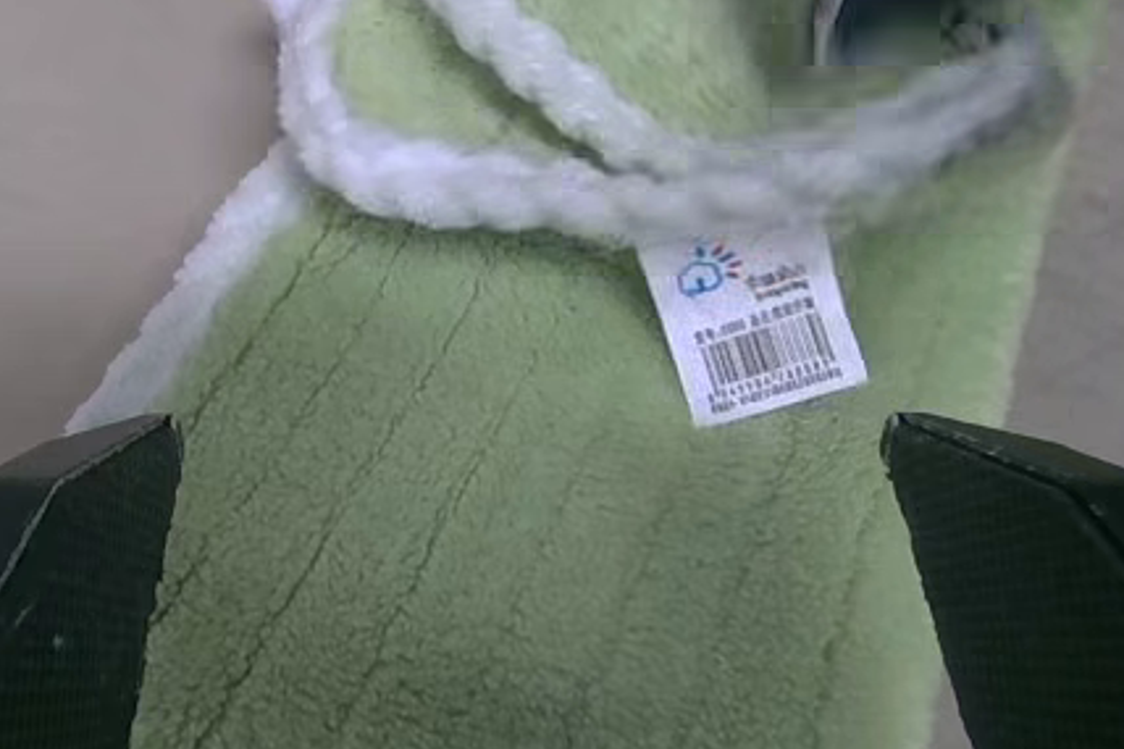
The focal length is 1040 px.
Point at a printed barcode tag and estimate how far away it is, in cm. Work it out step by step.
Pixel: (752, 321)
Edges: (667, 343), (838, 291)
Span in pixels = √((838 - 667)² + (343 - 291)²) = 179 px
Actual span ≈ 2.4 cm
Depth = focal length · actual span / span in pixels = 1040 · 2.4 / 179 = 13.9 cm
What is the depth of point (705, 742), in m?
0.12
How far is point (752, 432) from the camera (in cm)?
13.8
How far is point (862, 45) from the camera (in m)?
0.14
